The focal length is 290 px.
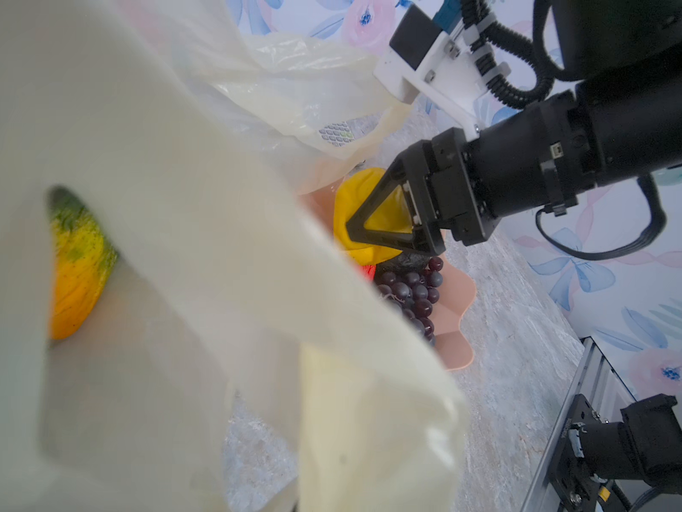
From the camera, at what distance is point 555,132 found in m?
0.153

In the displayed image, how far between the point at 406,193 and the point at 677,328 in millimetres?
714

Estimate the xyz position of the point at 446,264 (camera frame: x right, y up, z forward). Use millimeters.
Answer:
(139, -11, 376)

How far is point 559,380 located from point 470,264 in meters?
0.241

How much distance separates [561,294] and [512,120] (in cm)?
66.5

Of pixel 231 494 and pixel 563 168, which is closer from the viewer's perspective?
pixel 563 168

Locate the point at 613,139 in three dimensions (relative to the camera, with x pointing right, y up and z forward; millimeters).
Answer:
(135, 54, 142)

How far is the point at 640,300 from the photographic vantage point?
22.34 inches

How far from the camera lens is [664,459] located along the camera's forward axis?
0.319 meters

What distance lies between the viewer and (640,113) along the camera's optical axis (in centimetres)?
13.5

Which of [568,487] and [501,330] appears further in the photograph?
[501,330]

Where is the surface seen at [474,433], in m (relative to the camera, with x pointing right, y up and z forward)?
(0.161, -0.201, 0.339)

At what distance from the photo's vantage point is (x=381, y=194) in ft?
0.656

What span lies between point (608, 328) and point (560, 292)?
0.355 ft

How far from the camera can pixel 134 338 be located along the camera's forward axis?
209 mm

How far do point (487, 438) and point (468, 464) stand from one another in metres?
0.051

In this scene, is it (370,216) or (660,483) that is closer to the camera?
(370,216)

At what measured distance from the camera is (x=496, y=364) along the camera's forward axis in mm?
423

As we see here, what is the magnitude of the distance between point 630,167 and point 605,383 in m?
0.639

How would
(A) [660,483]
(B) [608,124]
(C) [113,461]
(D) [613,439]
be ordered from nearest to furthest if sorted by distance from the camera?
(B) [608,124] < (C) [113,461] < (A) [660,483] < (D) [613,439]

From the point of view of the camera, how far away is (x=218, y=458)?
202 mm

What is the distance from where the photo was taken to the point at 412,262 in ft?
1.101

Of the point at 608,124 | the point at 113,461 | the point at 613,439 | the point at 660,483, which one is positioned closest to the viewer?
the point at 608,124
